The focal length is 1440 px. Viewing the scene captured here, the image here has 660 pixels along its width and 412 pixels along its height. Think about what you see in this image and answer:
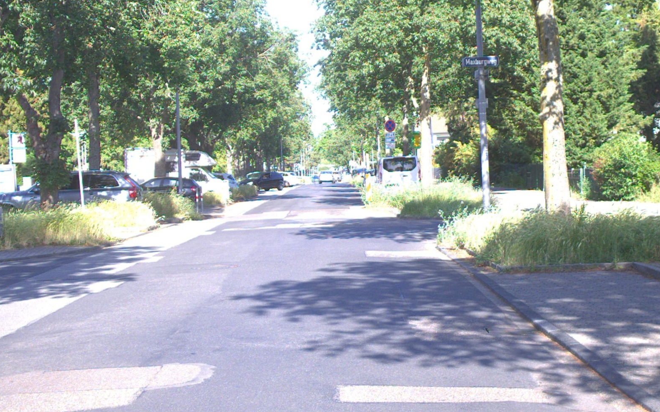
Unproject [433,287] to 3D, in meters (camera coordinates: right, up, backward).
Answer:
(1.31, -1.02, -18.32)

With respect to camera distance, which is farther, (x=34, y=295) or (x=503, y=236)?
(x=503, y=236)

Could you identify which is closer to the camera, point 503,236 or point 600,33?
point 503,236

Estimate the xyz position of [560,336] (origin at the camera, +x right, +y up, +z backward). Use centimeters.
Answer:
(212, -119, -1328)

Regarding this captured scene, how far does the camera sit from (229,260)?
2435 centimetres

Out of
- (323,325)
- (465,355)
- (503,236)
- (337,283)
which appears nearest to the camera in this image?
(465,355)

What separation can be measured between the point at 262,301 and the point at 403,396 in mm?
6736

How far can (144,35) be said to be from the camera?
132 ft

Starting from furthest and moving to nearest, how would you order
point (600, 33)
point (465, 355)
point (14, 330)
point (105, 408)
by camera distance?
1. point (600, 33)
2. point (14, 330)
3. point (465, 355)
4. point (105, 408)

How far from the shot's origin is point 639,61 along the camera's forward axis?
63855mm

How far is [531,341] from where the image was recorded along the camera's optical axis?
42.9ft

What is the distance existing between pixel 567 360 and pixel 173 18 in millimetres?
30557

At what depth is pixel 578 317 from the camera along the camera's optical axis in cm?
1451

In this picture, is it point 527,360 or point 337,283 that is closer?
point 527,360

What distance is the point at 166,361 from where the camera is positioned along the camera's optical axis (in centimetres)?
1161

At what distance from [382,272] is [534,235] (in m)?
2.25

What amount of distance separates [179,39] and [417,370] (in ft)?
98.5

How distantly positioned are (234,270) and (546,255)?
15.8ft

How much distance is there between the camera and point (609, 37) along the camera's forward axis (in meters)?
58.3

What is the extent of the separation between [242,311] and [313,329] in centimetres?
198

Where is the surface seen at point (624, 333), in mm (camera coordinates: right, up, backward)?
(2655, -1146, -12985)

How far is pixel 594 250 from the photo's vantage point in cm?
1978

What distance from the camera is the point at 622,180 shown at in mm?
45367
